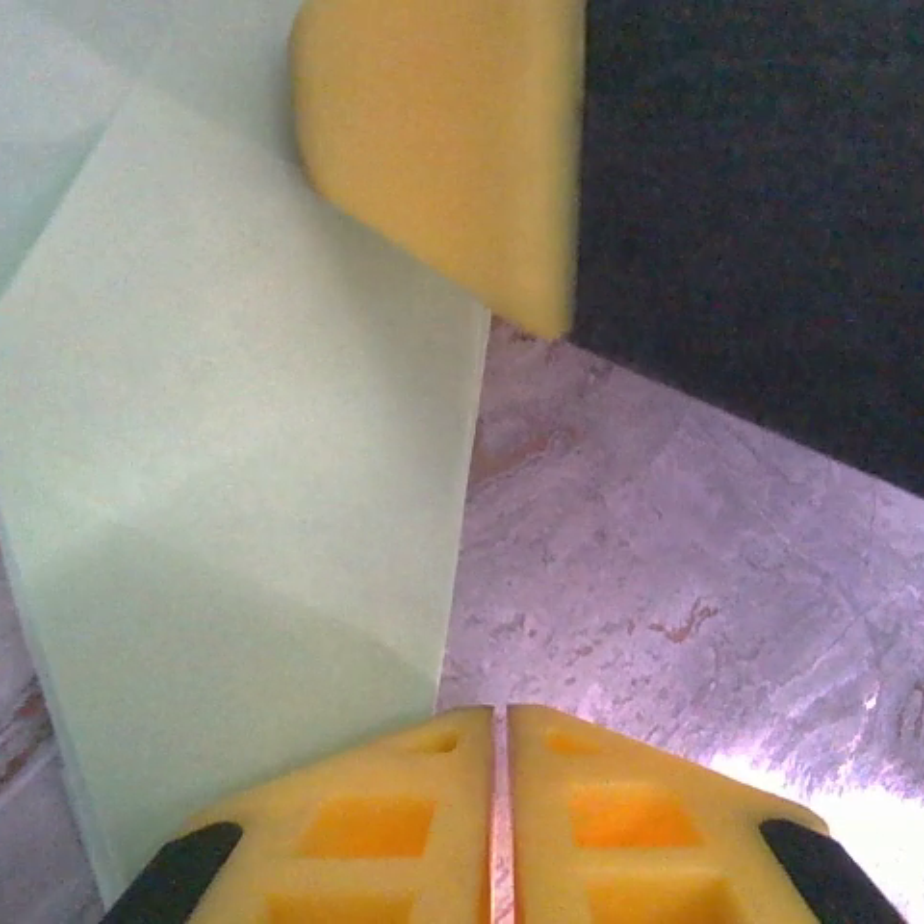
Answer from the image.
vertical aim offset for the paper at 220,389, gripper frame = 4.5 cm up.
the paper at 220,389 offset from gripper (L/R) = 2.8 cm to the left.
